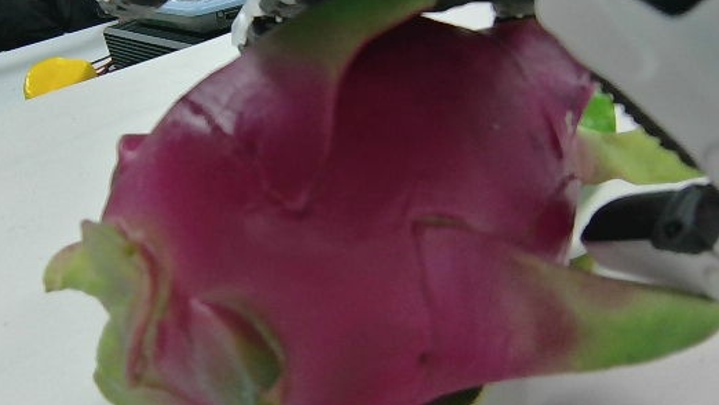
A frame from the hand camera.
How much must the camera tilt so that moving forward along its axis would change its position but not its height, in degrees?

about 30°

